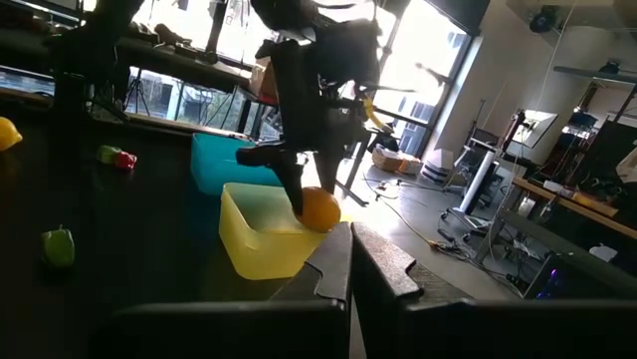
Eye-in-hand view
What's the distance to point column 122, row 308 from the camera position?
Options: 277 mm | 585 mm | 402 mm | 191 mm
Answer: 277 mm
Judging from the image, how far is point column 300, row 287 from point column 582, row 30?
Options: 6045 mm | 13113 mm
Answer: 6045 mm
What's the 3D distance point column 497, row 245 to point column 122, row 308?
Options: 15987 mm | 7456 mm | 3477 mm | 34281 mm
Answer: 3477 mm
How far is it from point column 164, row 239 over to point column 303, row 122?
Options: 132 mm | 49 mm | 80 mm | 217 mm
Answer: 217 mm
Compare the depth of point column 497, row 245 and point column 164, row 239. Which is farther?
Options: point column 164, row 239 | point column 497, row 245
Answer: point column 497, row 245
Tell me the distance between the camera and point column 303, row 122.
Options: 393 mm | 842 mm | 1805 mm | 184 mm
Answer: 393 mm
